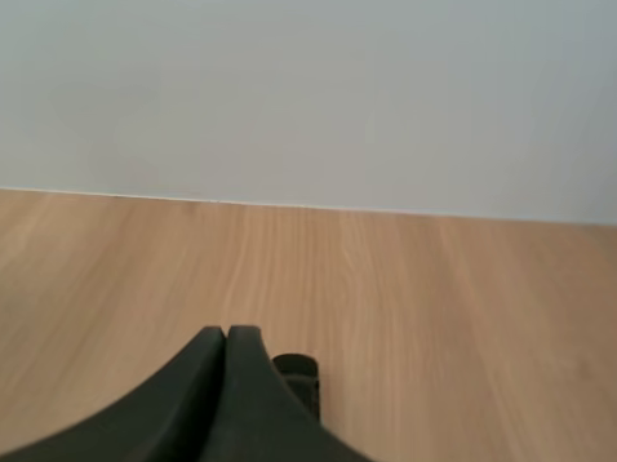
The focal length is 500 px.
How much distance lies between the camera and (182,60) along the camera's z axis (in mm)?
373

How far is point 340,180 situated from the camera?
1.403ft

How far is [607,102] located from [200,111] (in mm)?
313

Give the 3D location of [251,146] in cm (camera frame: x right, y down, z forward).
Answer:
(-4.8, -7.1, 41.3)

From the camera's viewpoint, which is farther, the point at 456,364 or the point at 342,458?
the point at 456,364

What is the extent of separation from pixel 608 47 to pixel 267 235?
28.6 cm

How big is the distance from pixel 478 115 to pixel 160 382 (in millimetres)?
364

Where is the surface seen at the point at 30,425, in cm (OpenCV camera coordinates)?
(-14.3, 10.0, 25.3)

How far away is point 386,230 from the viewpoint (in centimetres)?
42.1

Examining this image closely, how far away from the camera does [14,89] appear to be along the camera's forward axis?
391 mm

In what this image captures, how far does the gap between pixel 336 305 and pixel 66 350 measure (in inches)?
6.74

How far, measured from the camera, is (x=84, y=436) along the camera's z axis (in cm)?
6.1

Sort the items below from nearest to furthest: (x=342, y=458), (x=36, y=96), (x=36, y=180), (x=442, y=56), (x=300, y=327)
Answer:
(x=342, y=458), (x=300, y=327), (x=442, y=56), (x=36, y=96), (x=36, y=180)

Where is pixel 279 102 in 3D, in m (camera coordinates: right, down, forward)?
(-0.023, -0.102, 0.391)

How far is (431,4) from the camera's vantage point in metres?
0.345

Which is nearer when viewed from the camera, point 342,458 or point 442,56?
point 342,458

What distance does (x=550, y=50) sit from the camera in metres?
0.361

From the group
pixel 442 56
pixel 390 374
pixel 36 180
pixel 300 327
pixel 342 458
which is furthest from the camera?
pixel 36 180

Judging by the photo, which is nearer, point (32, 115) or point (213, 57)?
point (213, 57)

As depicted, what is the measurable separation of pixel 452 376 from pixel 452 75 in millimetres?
216

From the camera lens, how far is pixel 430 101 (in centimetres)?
38.6

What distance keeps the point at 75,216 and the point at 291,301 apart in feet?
0.684

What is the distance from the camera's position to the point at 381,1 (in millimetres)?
346
